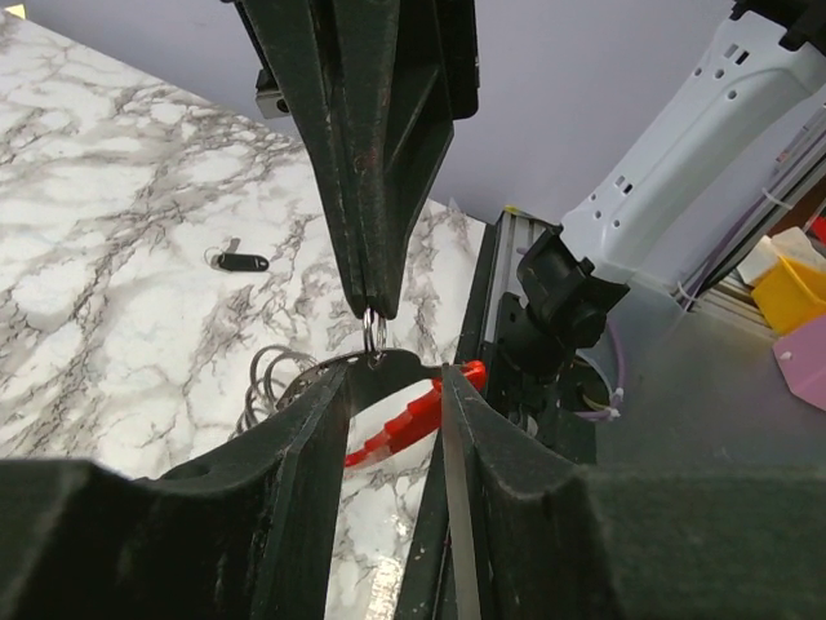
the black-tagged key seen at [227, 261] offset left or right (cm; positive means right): -17
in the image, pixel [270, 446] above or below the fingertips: below
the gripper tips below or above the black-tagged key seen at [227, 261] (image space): below
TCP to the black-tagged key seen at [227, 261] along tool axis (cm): 27
